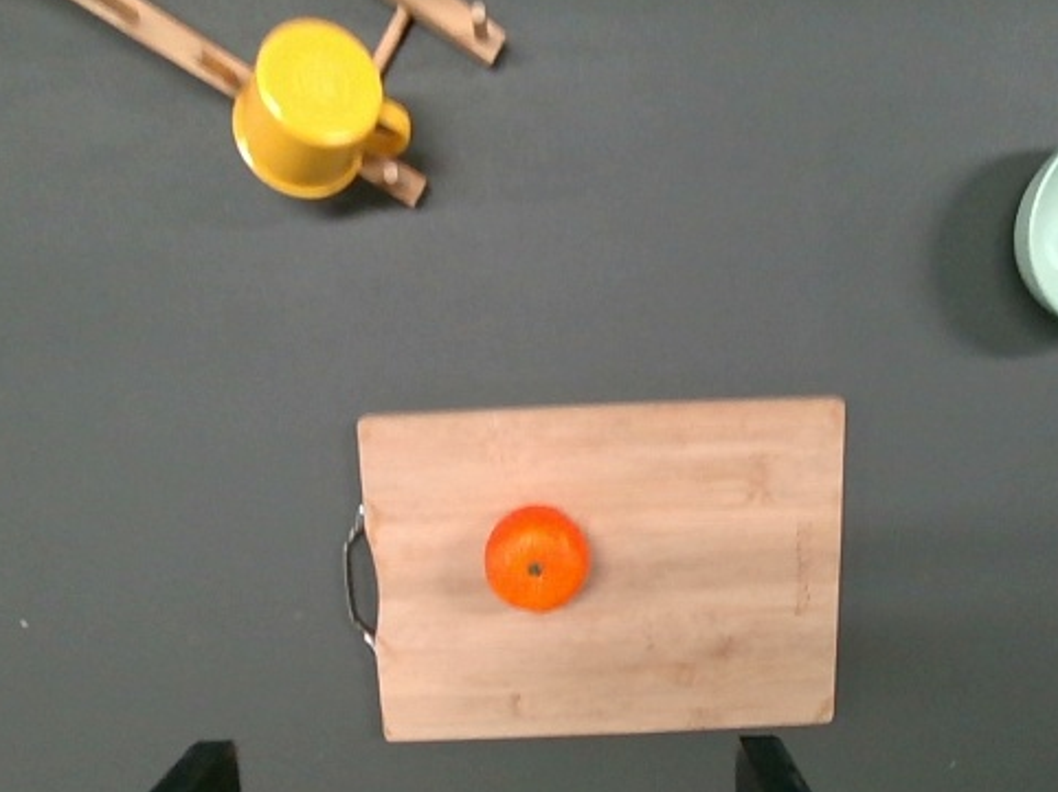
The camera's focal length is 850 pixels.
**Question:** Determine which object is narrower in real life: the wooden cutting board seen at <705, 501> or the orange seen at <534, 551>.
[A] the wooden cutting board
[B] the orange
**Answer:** B

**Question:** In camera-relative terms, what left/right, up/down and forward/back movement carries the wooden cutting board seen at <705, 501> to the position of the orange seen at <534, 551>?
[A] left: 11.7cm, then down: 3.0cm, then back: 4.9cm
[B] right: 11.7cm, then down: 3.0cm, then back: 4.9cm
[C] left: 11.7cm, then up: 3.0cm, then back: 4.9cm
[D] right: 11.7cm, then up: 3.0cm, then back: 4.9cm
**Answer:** A

